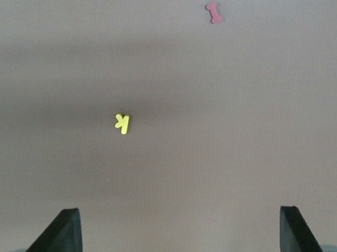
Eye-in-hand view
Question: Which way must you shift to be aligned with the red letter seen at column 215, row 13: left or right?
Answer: Right

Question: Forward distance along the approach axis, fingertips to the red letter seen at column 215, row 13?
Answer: 39.9 cm

